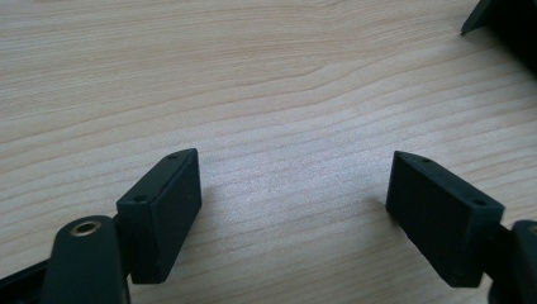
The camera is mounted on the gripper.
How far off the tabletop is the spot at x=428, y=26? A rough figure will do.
0cm

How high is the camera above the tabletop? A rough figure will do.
11cm

